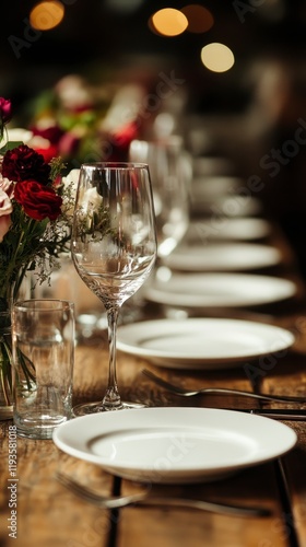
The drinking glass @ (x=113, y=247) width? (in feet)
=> 0.3
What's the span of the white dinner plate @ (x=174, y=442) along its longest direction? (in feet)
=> 0.7
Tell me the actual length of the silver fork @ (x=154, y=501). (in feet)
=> 0.6
